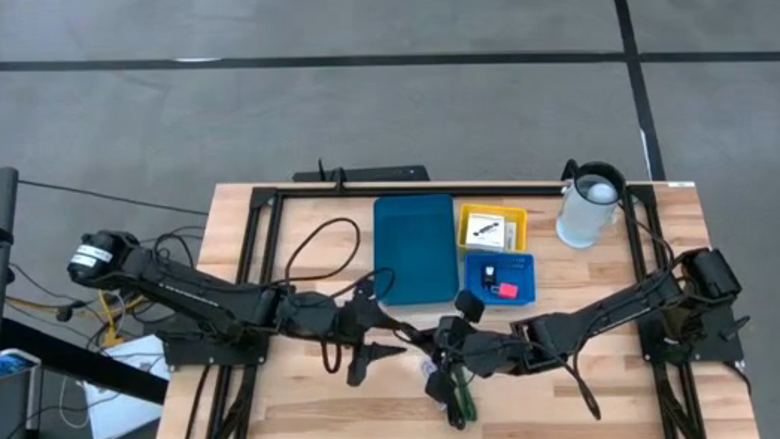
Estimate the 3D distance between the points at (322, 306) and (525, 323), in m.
0.311
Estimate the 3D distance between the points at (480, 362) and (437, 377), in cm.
11.2
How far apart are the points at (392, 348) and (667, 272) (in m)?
0.455
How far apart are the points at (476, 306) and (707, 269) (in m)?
0.363
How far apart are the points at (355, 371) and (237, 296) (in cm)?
21.9
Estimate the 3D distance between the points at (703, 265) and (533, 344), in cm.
26.7
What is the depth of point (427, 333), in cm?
82.5
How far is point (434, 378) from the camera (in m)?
0.752
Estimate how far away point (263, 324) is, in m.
0.748
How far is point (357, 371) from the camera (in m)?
0.761
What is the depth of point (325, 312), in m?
0.717
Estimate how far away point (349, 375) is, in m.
0.767
